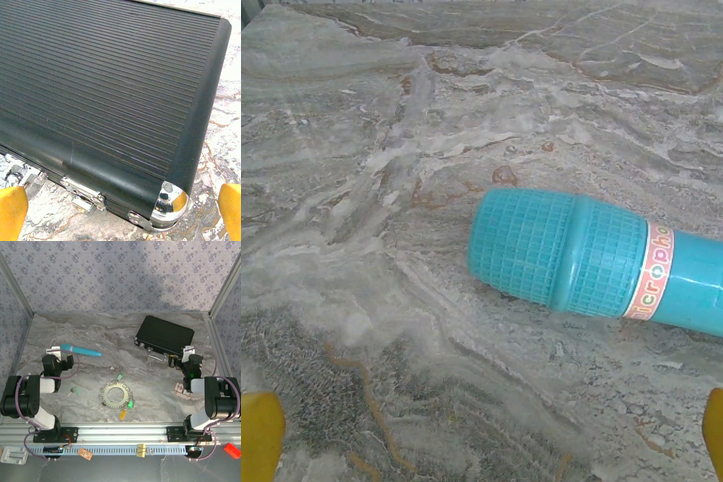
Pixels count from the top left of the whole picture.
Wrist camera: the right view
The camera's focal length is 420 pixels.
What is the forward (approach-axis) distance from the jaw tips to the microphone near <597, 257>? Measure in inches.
That'd be 2.3 in.
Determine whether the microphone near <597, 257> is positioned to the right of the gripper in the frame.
yep
